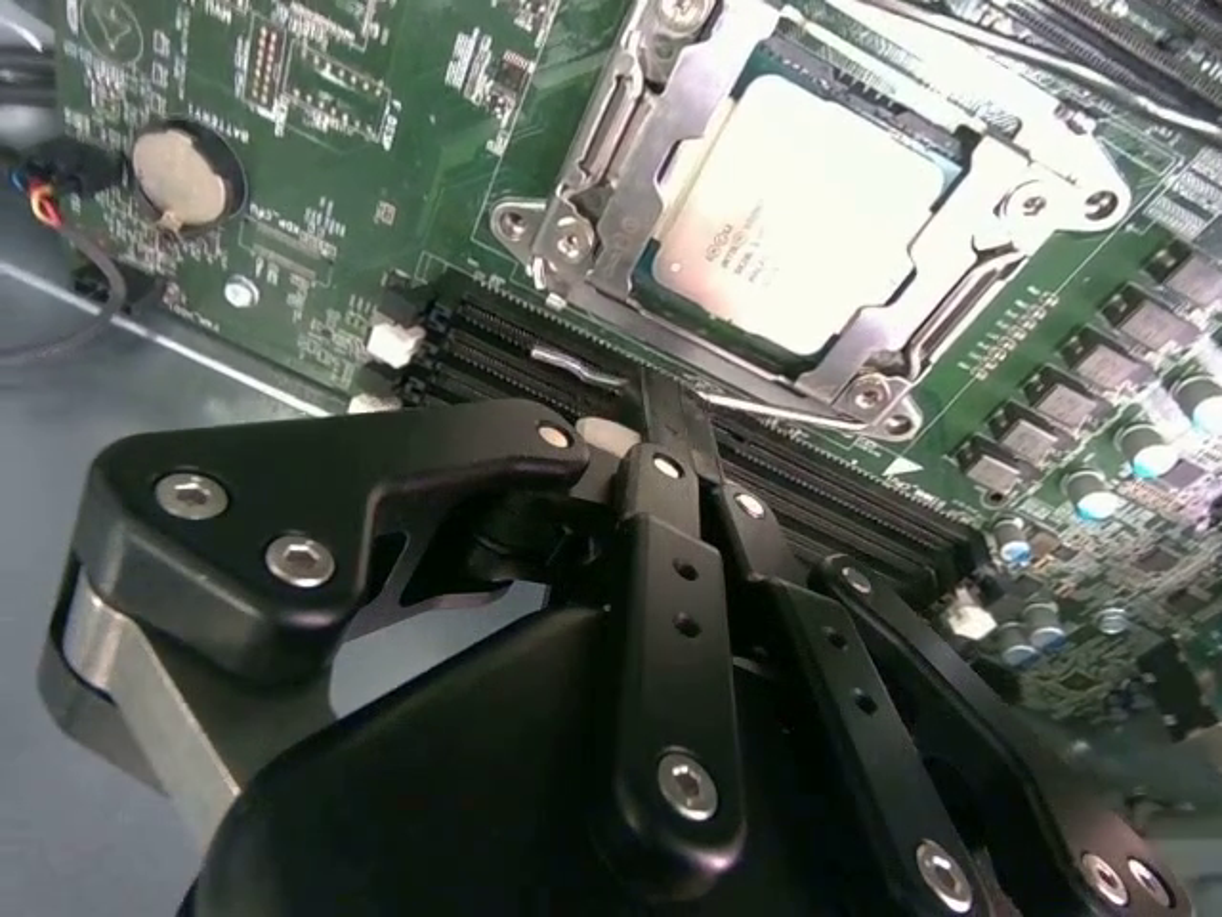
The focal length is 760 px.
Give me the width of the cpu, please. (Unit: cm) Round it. From the image, the width of the cpu is estimated at 4 cm.
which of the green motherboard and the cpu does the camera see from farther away Measured from the camera, the farther of the green motherboard and the cpu is the green motherboard.
